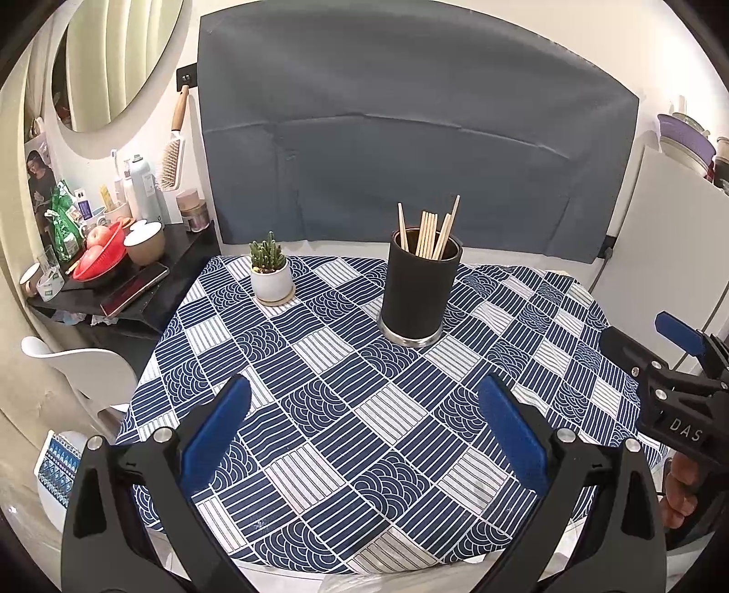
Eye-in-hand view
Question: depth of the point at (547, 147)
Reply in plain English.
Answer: It's 509 mm away.

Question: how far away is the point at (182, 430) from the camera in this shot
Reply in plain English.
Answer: Close to 68 mm.

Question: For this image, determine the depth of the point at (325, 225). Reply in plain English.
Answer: Close to 661 mm.

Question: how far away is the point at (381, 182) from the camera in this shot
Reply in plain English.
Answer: About 593 mm from the camera.

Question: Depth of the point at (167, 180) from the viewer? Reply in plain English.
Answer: Maybe 446 mm.

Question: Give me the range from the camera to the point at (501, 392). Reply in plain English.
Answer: The camera is 93 mm from the point at (501, 392).

